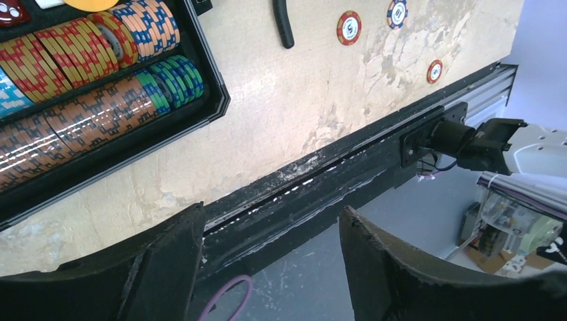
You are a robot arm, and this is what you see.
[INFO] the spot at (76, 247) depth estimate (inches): 11
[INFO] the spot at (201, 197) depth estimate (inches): 13
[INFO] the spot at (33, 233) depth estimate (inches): 10
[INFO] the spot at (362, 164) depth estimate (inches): 19
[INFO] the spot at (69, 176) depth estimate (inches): 9
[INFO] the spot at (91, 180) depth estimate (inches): 9
